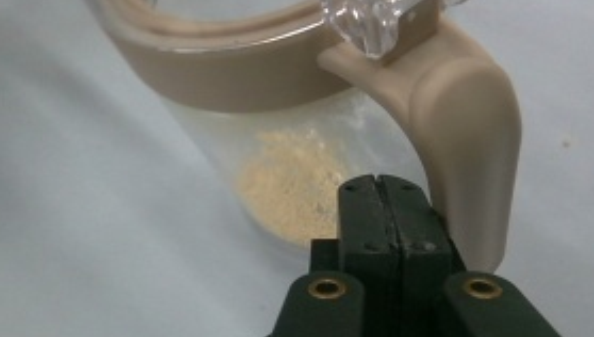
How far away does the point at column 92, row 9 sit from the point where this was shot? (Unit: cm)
25.4 centimetres
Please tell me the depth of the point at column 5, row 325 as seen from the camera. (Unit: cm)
17.5 centimetres
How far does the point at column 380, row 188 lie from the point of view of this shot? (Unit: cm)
10.4 centimetres
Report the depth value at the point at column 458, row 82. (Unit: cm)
8.0 centimetres
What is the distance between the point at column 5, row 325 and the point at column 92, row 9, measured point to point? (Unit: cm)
16.0 centimetres
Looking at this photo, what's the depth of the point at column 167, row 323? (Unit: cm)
15.6 centimetres
